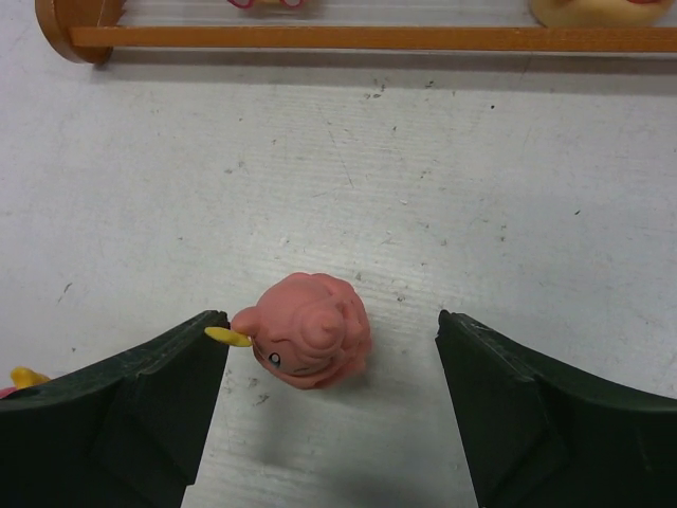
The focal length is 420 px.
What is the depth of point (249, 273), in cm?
19.0
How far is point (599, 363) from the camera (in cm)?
15.8
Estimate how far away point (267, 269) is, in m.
0.189
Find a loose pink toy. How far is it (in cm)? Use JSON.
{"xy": [312, 342], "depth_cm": 10.7}
